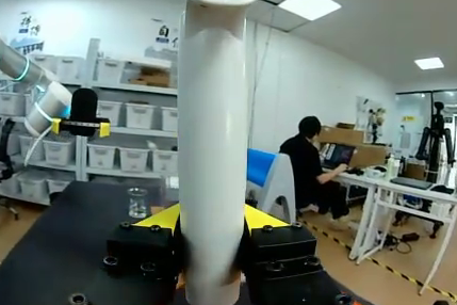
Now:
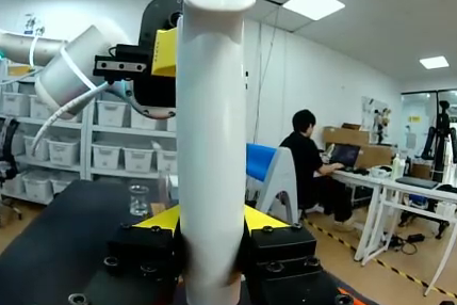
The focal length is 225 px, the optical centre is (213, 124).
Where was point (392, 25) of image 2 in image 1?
[388, 26]
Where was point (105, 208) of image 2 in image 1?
[104, 209]
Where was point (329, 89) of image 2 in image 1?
[324, 88]
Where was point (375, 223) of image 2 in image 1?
[370, 222]
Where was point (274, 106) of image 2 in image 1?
[269, 105]
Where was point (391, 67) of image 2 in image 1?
[386, 68]
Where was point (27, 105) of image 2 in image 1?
[22, 104]
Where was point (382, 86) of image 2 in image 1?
[378, 86]
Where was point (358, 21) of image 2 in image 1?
[354, 22]
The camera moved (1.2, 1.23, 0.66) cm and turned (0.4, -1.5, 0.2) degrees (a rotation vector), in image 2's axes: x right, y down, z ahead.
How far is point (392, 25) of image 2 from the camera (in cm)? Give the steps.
Match in image 1: (388, 26)
Lens distortion: too large to triangulate
Depth by eye ~ 216.3 cm
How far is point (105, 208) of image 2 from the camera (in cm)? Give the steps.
Match in image 1: (104, 209)
Lens distortion: too large to triangulate
Depth by eye ~ 64.4 cm
